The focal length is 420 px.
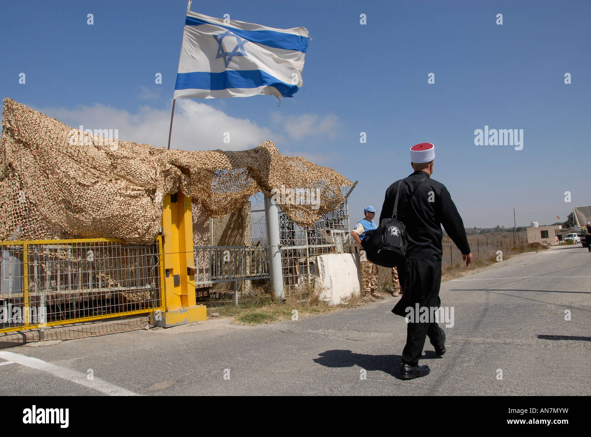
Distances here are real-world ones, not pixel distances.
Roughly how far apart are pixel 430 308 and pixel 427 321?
0.12m

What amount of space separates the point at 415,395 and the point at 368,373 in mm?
720

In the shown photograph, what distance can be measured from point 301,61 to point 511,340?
6.40 meters

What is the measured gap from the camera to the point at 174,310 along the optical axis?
712cm

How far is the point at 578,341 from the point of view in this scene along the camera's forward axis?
4777 mm

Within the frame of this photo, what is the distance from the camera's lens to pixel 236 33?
27.1 feet

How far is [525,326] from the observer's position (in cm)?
575

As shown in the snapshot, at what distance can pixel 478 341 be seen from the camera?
5.04 metres

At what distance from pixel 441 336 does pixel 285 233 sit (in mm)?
5814

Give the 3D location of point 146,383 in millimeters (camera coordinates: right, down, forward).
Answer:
(-1424, 1576, 3986)

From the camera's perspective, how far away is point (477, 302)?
8531mm

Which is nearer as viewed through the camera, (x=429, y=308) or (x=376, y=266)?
(x=429, y=308)

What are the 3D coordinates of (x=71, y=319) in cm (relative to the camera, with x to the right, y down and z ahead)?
(-325, 147, 606)

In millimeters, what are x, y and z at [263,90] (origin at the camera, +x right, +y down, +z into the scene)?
(-625, -2495, 8148)

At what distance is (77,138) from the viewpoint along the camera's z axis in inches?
255

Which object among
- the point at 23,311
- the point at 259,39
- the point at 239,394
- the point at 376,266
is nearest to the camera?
the point at 239,394

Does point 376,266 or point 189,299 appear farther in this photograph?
point 376,266

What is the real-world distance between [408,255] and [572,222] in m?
69.6

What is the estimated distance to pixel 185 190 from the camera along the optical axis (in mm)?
7434

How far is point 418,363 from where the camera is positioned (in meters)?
3.83

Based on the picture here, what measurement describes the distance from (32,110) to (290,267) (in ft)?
18.5

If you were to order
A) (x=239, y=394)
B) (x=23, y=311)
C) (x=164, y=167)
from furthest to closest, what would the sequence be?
(x=164, y=167) > (x=23, y=311) > (x=239, y=394)

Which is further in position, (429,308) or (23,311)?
(23,311)
